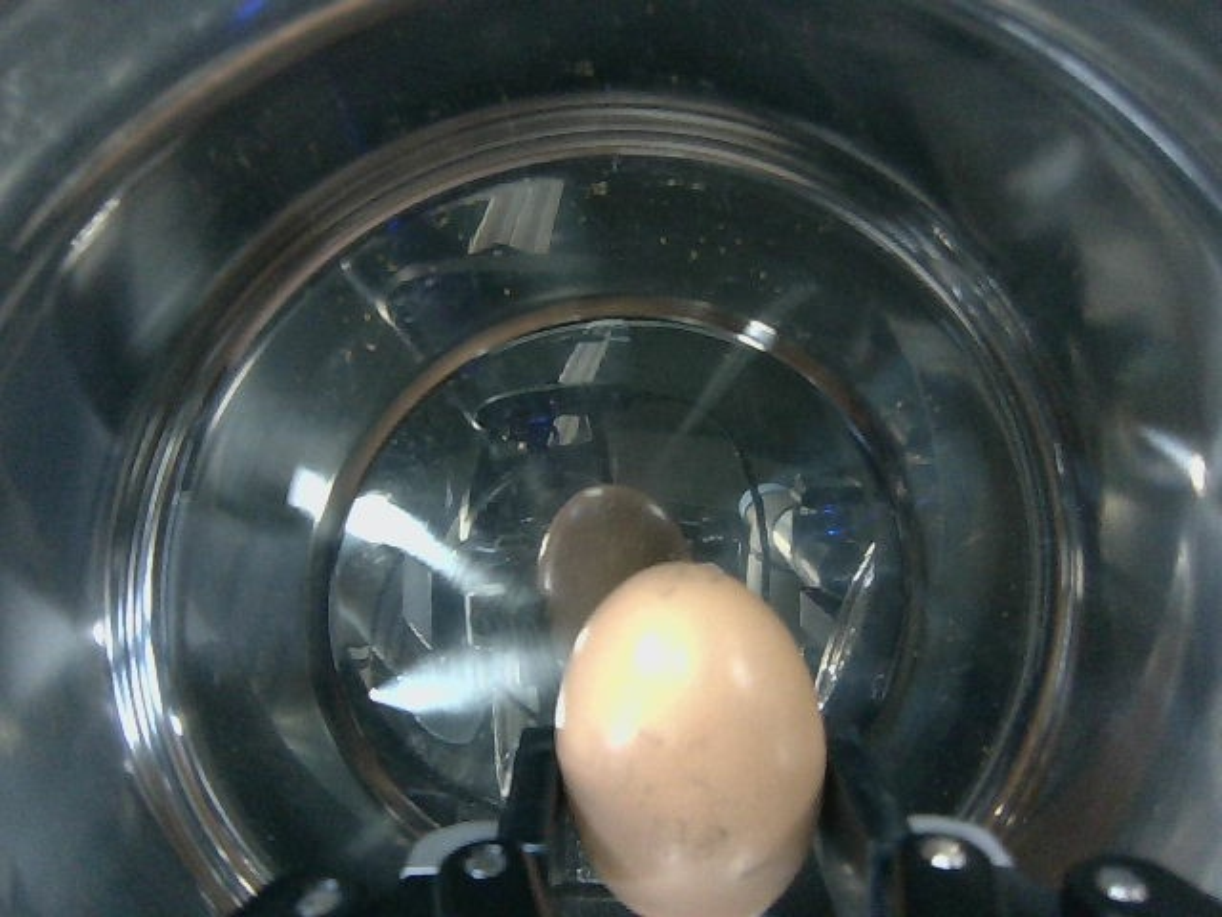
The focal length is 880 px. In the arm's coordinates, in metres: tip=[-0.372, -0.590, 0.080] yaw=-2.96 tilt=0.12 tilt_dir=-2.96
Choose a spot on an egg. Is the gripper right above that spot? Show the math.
Egg: pixel (690, 726)
Spot straight below the gripper: (684, 778)
Offset right in the picture ≈ -0.006 m
Offset up in the picture ≈ 0.024 m
Picture right, in the arm's axes = (cos(yaw), sin(yaw)) = (cos(-2.96), sin(-2.96)) = (-0.984, -0.181)
Picture up, in the arm's axes = (-sin(yaw), cos(yaw)) = (0.181, -0.984)
Move = offset right * picture right + offset up * picture up = -0.006 * (-0.984, -0.181) + 0.024 * (0.181, -0.984) = (0.010, -0.023) m
Goal = tip + move = (-0.372, -0.590) + (0.010, -0.023) = (-0.362, -0.613) m
Length of the move = sqrt(0.010^2 + (-0.023)^2) = 0.025 m
Lined up (within 0.02 m)? 0.025 >= 0.02, so no
